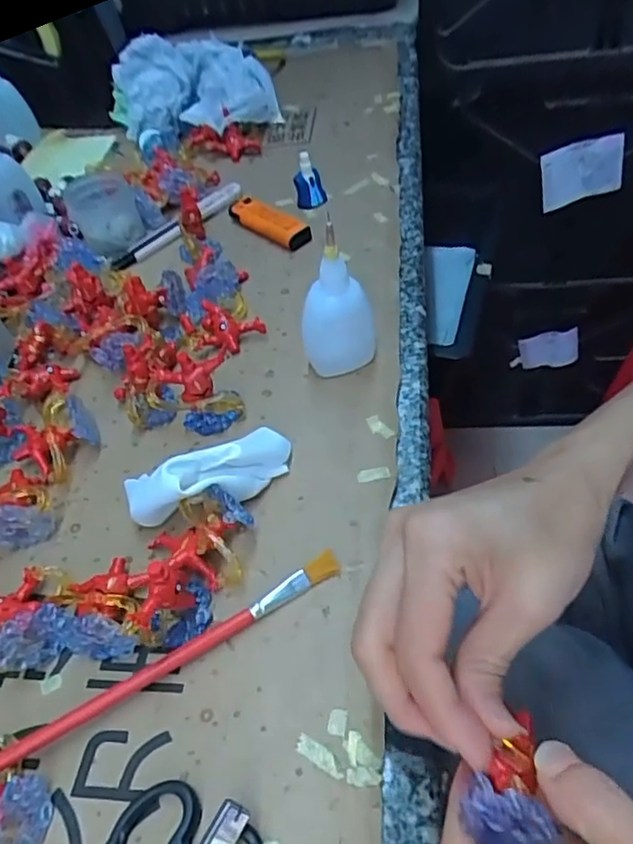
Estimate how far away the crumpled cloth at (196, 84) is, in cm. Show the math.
Edges: (113, 92), (275, 92)
Real size: about 15.8 cm
Size in the image = 275 - 113 = 162 px
Focal length: about 600 px
Distance = focal length * real size / size in the image = 600 * 15.8 / 162 = 58.5 cm
